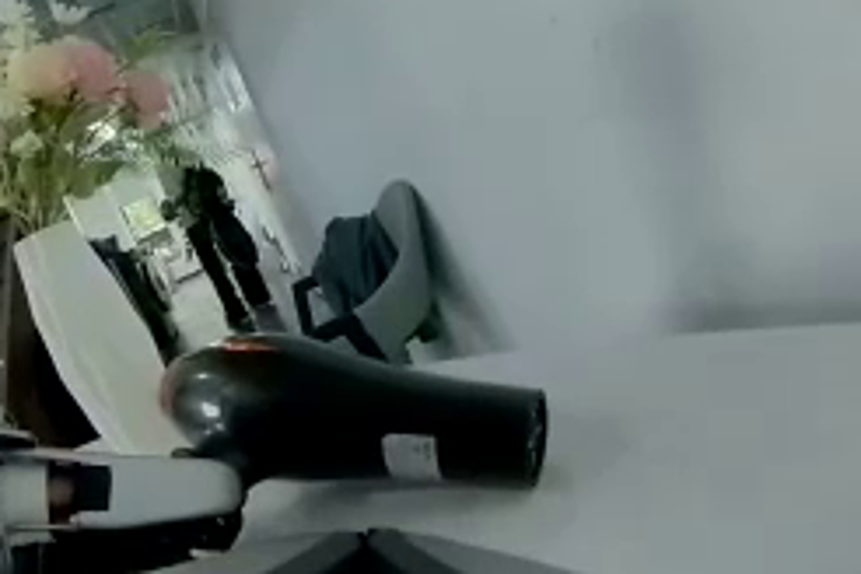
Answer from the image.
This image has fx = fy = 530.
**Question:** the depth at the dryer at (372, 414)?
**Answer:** 24.9 cm

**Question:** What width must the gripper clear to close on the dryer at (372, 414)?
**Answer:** 6.2 cm

